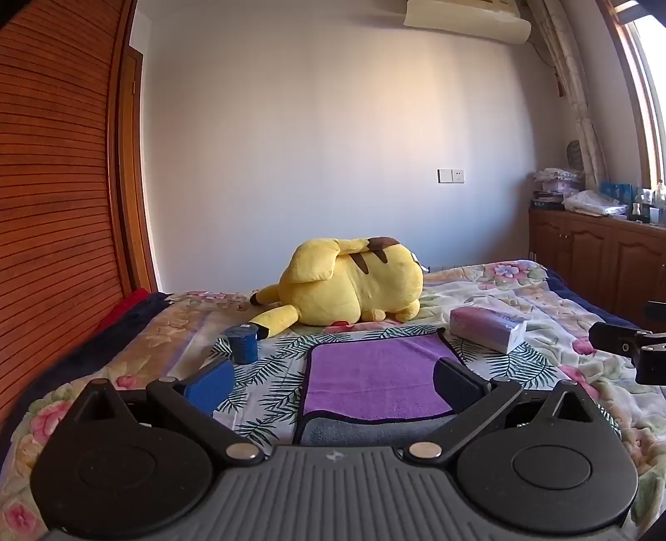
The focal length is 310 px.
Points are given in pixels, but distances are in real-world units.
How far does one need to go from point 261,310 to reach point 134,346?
399 mm

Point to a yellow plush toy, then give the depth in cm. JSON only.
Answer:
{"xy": [354, 283], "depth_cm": 78.1}

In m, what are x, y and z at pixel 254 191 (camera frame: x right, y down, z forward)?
(-0.463, -0.553, 1.675)

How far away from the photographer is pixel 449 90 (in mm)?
1520

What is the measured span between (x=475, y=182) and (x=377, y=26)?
1.180m

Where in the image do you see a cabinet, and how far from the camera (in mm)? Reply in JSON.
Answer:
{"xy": [600, 250], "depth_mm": 1098}

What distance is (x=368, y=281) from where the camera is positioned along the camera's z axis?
78.1 cm

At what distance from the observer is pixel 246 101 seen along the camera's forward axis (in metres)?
1.520

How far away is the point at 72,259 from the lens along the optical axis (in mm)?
566

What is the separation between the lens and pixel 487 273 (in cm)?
103.7

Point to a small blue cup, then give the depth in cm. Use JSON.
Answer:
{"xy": [244, 341], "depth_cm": 56.2}

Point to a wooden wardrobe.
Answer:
[54,187]

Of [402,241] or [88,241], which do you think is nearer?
[88,241]

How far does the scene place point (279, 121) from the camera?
156.7 cm

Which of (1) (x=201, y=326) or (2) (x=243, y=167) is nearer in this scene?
(1) (x=201, y=326)

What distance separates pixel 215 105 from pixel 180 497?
6.479 ft

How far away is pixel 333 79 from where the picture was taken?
1505mm

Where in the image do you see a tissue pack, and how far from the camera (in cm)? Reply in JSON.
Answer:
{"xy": [487, 327], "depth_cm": 55.4}

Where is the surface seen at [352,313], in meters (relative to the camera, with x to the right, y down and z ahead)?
(0.042, 0.062, 0.774)

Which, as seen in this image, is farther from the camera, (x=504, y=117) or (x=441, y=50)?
(x=504, y=117)

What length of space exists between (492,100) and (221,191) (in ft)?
5.873

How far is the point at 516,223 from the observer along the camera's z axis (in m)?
1.737

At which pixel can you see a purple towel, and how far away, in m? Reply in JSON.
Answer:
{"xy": [371, 377], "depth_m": 0.504}
